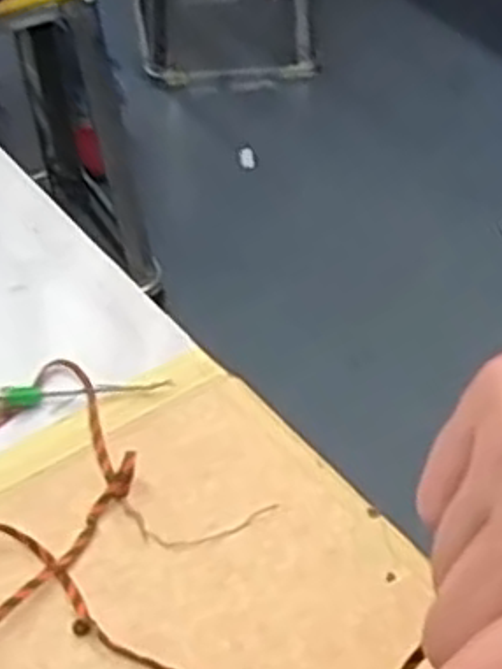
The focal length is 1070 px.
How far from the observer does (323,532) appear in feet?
1.517

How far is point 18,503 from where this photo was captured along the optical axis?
0.477 metres

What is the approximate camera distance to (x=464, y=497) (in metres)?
0.251

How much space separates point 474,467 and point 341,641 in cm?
19.8

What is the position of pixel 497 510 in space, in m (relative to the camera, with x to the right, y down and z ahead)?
(0.056, 0.040, 0.236)

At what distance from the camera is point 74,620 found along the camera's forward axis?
1.420 feet

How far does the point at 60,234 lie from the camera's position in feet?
1.949

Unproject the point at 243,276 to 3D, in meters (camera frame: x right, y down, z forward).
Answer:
(-0.012, -0.091, 1.751)

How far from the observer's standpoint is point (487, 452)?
0.245 m

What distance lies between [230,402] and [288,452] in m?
0.041

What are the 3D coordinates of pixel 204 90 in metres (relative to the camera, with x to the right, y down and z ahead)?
(-0.084, -0.448, 2.062)

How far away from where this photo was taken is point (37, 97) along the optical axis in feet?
5.690

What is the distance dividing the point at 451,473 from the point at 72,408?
0.290 m

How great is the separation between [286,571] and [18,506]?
12.4 cm

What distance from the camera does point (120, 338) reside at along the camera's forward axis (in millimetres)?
558

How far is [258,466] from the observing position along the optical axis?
487mm

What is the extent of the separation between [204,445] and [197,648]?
0.347 ft
